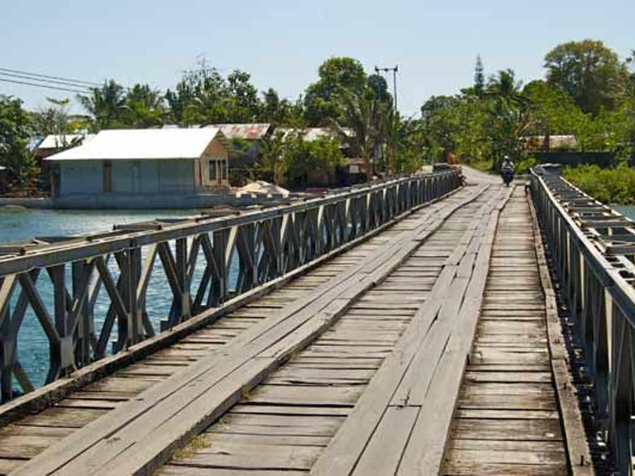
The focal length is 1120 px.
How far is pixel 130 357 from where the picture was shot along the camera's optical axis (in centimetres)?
814

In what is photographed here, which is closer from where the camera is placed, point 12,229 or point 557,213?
point 557,213

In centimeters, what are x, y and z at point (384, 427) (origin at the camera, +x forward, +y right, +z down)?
(607, 36, 103)

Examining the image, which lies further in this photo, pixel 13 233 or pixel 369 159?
pixel 369 159

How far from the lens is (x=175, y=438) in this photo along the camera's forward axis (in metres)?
5.82

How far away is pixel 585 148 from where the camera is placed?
76.7 meters

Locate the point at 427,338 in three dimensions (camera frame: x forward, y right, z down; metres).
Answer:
(8.86, 0.87, 0.79)

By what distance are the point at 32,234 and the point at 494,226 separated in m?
33.0

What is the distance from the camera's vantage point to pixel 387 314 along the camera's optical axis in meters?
10.6

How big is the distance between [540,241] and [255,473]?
47.1 feet

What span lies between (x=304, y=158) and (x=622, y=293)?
6419cm

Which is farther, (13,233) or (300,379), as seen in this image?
(13,233)

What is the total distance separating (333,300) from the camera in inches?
440

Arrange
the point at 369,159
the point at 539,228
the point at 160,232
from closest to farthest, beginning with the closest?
the point at 160,232
the point at 539,228
the point at 369,159

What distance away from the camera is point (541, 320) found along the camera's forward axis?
10182 mm

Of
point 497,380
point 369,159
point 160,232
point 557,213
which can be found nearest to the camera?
point 497,380

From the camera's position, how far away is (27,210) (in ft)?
228

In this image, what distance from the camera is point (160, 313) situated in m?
21.7

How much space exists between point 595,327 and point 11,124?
230 ft

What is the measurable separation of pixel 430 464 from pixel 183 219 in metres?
6.39

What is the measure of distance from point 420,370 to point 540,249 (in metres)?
10.4

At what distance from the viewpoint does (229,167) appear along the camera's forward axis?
75.9m

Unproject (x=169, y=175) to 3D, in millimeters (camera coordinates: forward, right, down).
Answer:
(68208, -8984, -3794)
